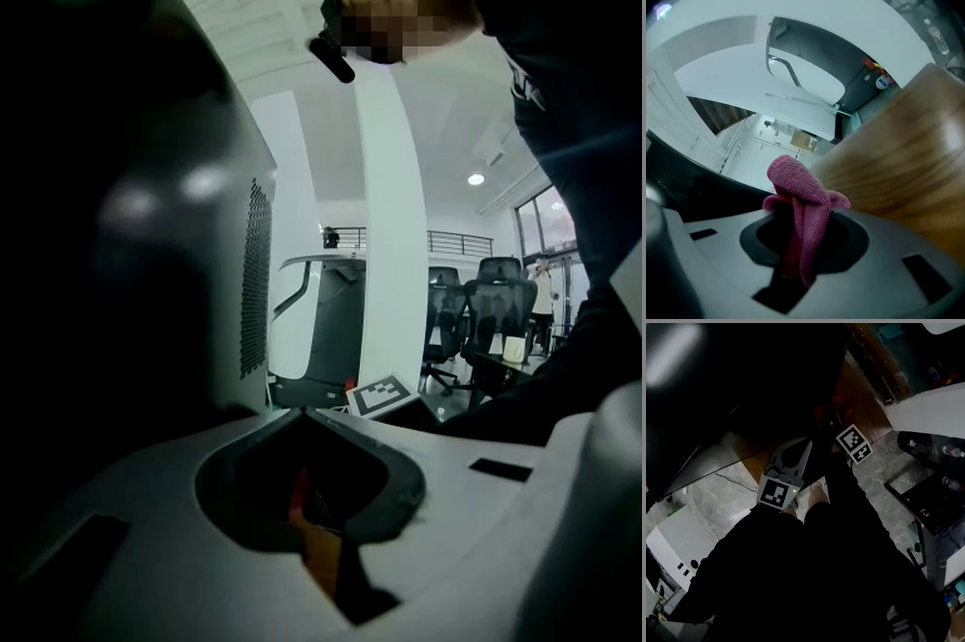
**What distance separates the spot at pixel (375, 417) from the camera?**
15 centimetres

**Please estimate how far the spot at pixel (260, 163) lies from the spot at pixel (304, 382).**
117 centimetres

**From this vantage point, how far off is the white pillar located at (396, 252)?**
64 centimetres

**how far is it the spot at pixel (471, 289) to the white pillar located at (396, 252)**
115 centimetres

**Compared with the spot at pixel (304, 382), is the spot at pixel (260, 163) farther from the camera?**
no

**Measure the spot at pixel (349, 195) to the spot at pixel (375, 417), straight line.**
690 centimetres

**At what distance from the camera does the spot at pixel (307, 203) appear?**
277 centimetres

